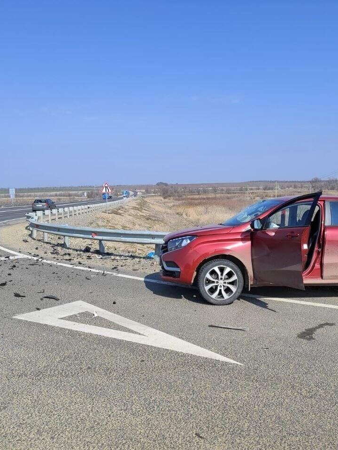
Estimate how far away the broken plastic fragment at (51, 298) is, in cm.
724.6
